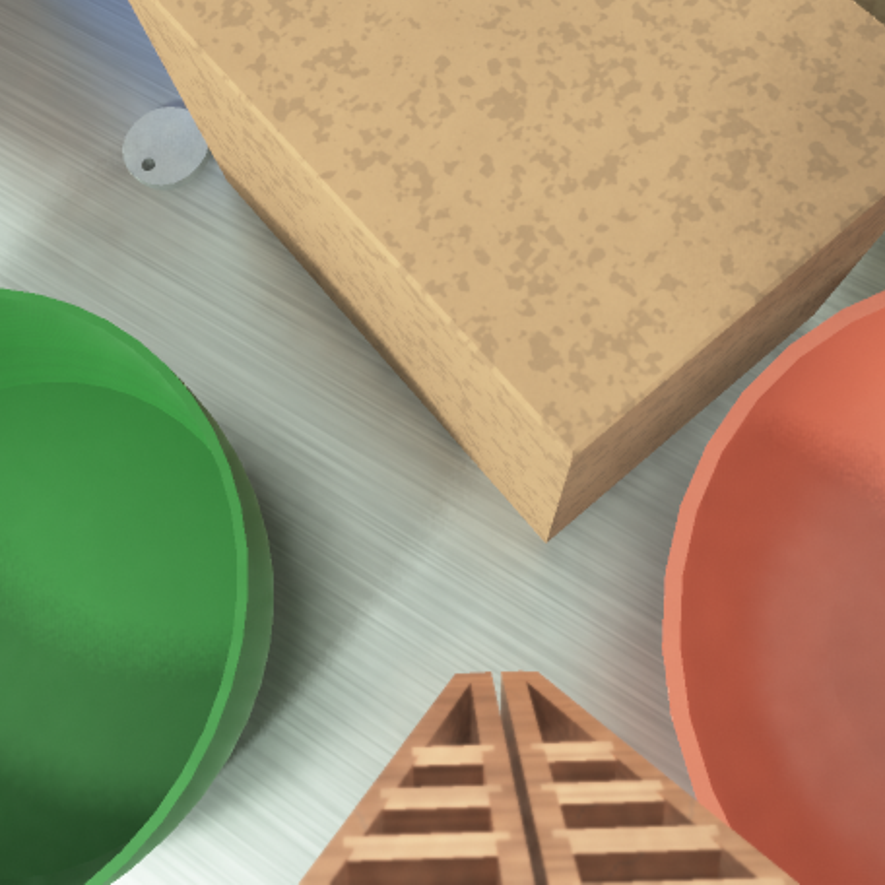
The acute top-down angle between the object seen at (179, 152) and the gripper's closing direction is 60°.
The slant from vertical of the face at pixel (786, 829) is 40°.
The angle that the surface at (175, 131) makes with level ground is 0°.
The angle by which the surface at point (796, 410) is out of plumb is 27°.
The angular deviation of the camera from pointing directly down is 15°.
